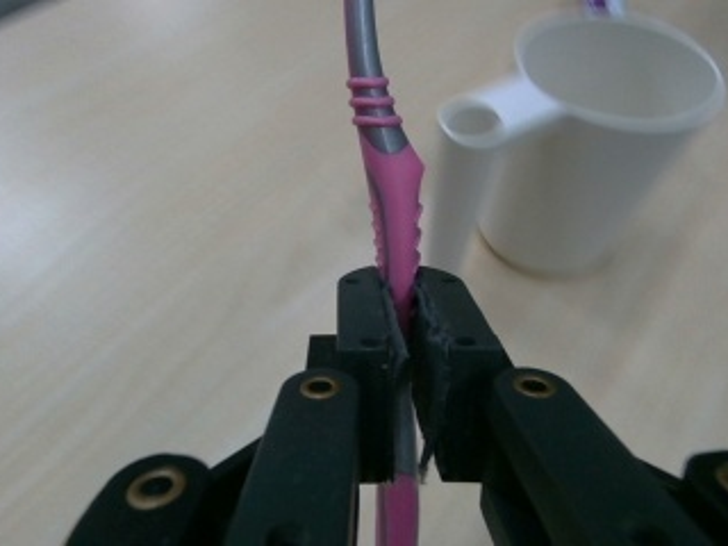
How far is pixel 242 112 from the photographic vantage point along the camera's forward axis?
0.327 metres

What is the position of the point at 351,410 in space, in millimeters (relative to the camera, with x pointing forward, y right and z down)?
(66, -2, 18)

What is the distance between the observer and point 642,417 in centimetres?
21.2

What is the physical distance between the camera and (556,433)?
6.1cm

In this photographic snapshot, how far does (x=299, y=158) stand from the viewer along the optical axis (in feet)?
0.990

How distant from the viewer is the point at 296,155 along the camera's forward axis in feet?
0.993

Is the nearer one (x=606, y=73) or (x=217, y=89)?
(x=606, y=73)

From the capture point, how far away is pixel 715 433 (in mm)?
208

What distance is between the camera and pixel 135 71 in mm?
354

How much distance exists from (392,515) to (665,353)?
0.601 feet

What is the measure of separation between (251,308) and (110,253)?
87 millimetres

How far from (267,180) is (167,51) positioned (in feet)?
0.541

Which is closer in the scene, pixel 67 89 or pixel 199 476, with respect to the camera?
pixel 199 476

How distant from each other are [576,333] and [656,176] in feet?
0.257

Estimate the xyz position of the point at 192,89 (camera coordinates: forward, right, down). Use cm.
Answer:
(34.1, -12.0, -12.8)

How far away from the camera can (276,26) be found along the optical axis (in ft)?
1.269

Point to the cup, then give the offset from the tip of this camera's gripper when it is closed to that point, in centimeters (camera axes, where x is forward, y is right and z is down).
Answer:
(592, 137), offset (6.6, 7.5, -5.7)

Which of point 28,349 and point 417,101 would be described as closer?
point 28,349
